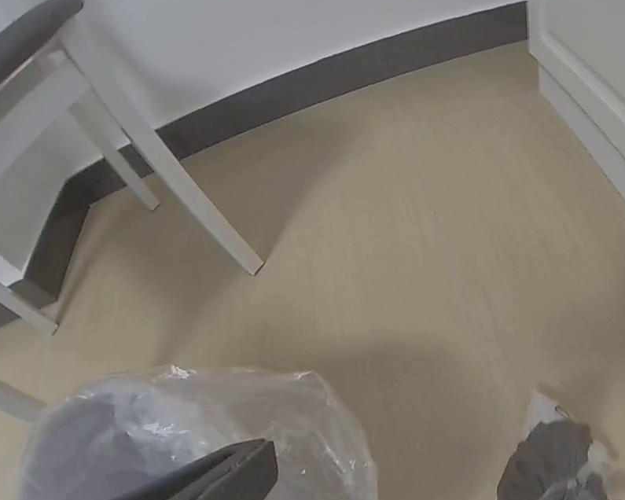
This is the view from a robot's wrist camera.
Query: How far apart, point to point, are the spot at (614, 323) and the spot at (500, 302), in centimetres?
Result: Approximately 14.0 centimeters.
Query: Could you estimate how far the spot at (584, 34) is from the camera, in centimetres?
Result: It's roughly 38.5 centimeters from the lens.
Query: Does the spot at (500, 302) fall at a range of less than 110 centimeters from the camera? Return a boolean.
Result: true
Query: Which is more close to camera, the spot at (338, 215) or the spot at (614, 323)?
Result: The spot at (614, 323) is closer.
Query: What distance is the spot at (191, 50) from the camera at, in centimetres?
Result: 78.3 centimeters or so.
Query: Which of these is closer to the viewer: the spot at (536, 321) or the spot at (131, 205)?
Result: The spot at (536, 321).
